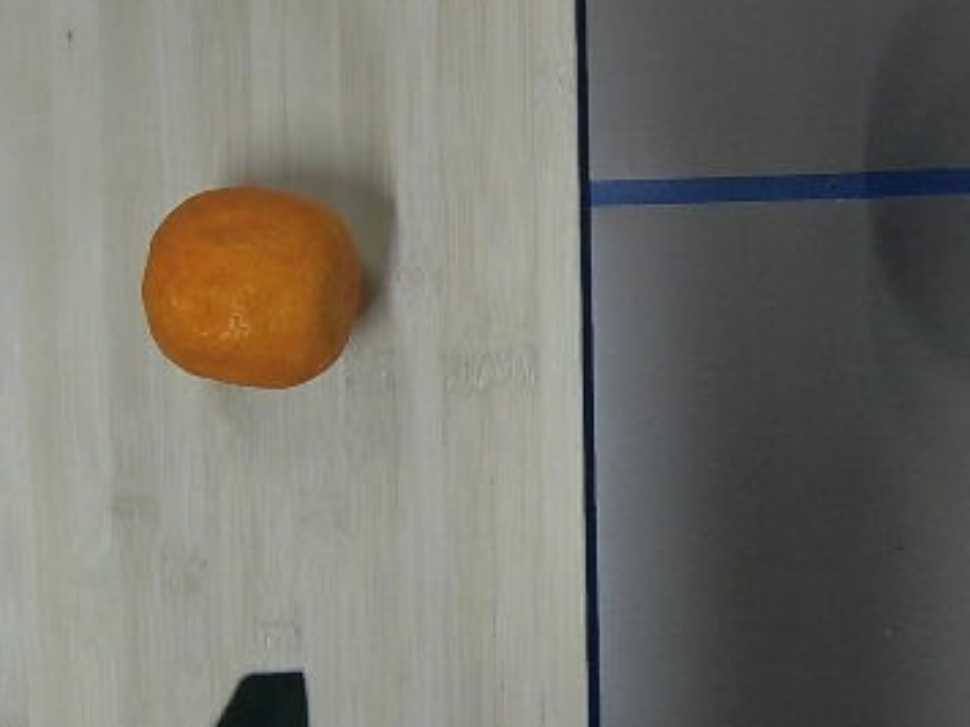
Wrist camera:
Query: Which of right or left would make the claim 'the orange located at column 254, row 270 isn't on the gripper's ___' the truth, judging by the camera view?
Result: Right
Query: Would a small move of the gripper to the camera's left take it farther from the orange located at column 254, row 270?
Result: No
